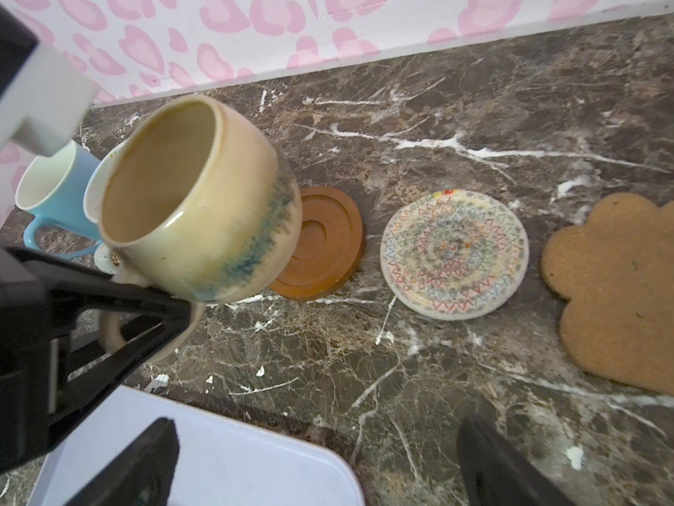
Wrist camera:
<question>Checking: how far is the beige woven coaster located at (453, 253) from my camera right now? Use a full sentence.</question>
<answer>The camera is separated from the beige woven coaster located at (453, 253) by 256mm.</answer>
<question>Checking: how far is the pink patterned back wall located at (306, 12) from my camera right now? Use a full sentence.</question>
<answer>The camera is separated from the pink patterned back wall located at (306, 12) by 391mm.</answer>
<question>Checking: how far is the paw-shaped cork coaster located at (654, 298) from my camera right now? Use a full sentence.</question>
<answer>The camera is separated from the paw-shaped cork coaster located at (654, 298) by 209mm.</answer>
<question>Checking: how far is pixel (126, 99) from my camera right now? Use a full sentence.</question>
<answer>The camera is separated from pixel (126, 99) by 558mm.</answer>
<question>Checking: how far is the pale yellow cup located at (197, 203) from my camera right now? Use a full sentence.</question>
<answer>The camera is separated from the pale yellow cup located at (197, 203) by 132mm.</answer>
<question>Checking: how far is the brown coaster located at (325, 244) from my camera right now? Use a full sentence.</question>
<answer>The camera is separated from the brown coaster located at (325, 244) by 292mm.</answer>
